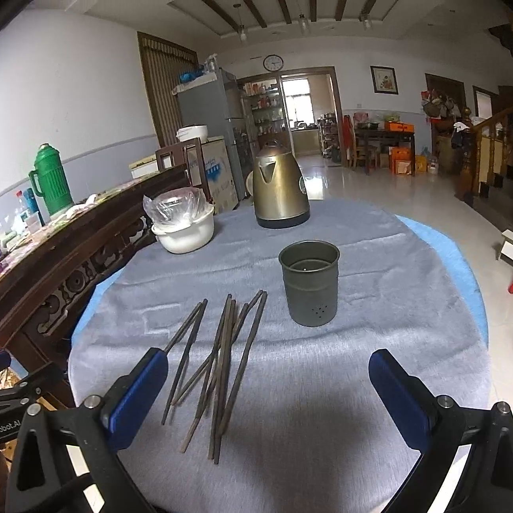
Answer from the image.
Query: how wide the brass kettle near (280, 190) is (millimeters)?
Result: 136 millimeters
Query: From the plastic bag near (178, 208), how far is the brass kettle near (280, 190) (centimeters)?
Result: 25.4 centimeters
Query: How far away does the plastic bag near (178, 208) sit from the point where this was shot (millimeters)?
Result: 538 millimeters
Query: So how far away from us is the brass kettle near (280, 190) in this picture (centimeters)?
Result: 57.5 centimeters
